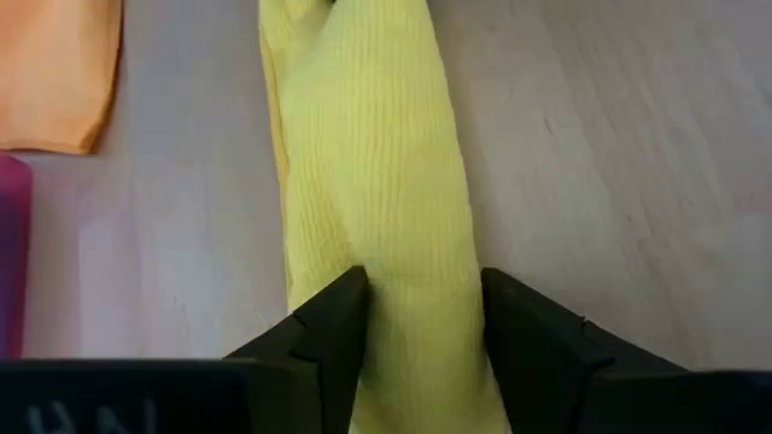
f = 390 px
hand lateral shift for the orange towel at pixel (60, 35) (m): left 0.193
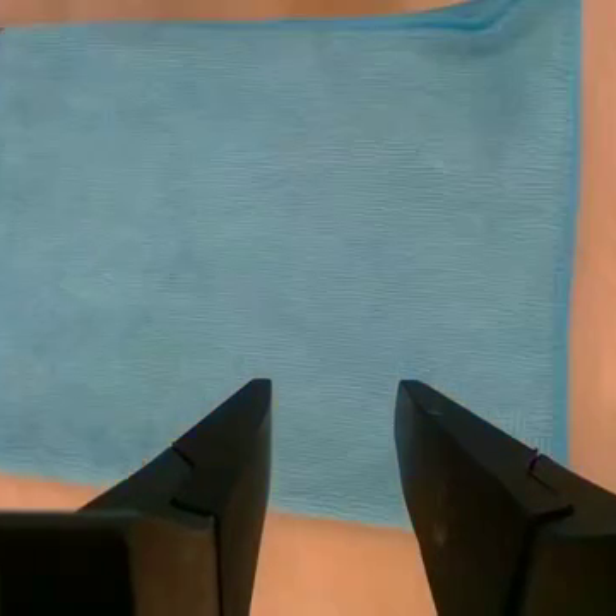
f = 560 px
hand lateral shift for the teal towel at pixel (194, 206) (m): left 0.046
